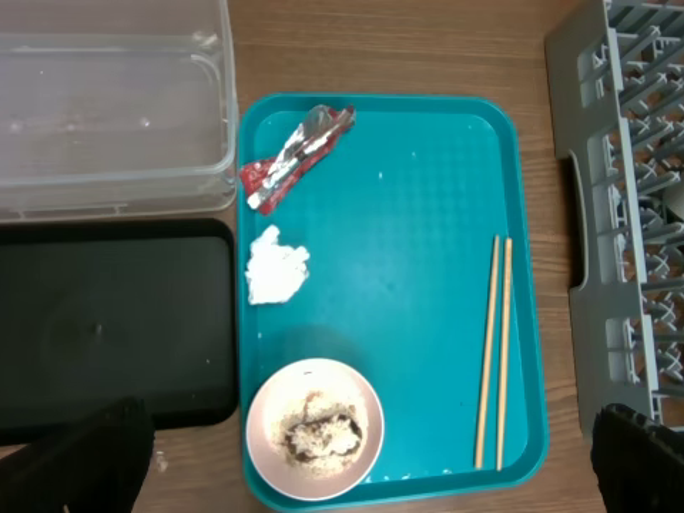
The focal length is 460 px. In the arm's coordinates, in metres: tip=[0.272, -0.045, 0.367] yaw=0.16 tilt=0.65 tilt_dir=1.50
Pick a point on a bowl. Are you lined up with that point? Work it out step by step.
Bowl: at (314, 376)
Going straight down, the gripper lands at: (308, 359)
Gap right in the image ~ 0.006 m
Gap up in the image ~ -0.016 m
Image right, in the arm's axes = (cos(yaw), sin(yaw)) = (cos(0.16), sin(0.16)) = (0.987, 0.159)
Image up, in the arm's axes = (-sin(yaw), cos(yaw)) = (-0.159, 0.987)
Move = gap right * image right + gap up * image up = 0.006 * (0.987, 0.159) + (-0.016) * (-0.159, 0.987) = (0.008, -0.015) m
Target = tip + move = (0.272, -0.045) + (0.008, -0.015) = (0.280, -0.060) m
Distance to move = sqrt(0.008**2 + (-0.015)**2) = 0.017 m
Lined up (within 0.02 m)? 0.017 < 0.02, so yes
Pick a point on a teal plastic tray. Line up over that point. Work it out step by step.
Teal plastic tray: at (396, 211)
Going straight down, the gripper lands at: (308, 359)
Gap right in the image ~ 0.091 m
Gap up in the image ~ 0.154 m
Image right, in the arm's axes = (cos(yaw), sin(yaw)) = (cos(0.16), sin(0.16)) = (0.987, 0.159)
Image up, in the arm's axes = (-sin(yaw), cos(yaw)) = (-0.159, 0.987)
Move = gap right * image right + gap up * image up = 0.091 * (0.987, 0.159) + 0.154 * (-0.159, 0.987) = (0.065, 0.166) m
Target = tip + move = (0.272, -0.045) + (0.065, 0.166) = (0.337, 0.121) m
Distance to move = sqrt(0.065**2 + 0.166**2) = 0.178 m
Lined up before moving (within 0.02 m)? 0.178 >= 0.02, so no
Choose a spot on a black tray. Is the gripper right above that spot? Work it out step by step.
Black tray: at (77, 312)
Going straight down, the gripper lands at: (308, 359)
Gap right in the image ~ -0.214 m
Gap up in the image ~ 0.040 m
Image right, in the arm's axes = (cos(yaw), sin(yaw)) = (cos(0.16), sin(0.16)) = (0.987, 0.159)
Image up, in the arm's axes = (-sin(yaw), cos(yaw)) = (-0.159, 0.987)
Move = gap right * image right + gap up * image up = -0.214 * (0.987, 0.159) + 0.040 * (-0.159, 0.987) = (-0.218, 0.005) m
Target = tip + move = (0.272, -0.045) + (-0.218, 0.005) = (0.054, -0.040) m
Distance to move = sqrt((-0.218)**2 + 0.005**2) = 0.218 m
Lined up (within 0.02 m)? 0.218 >= 0.02, so no
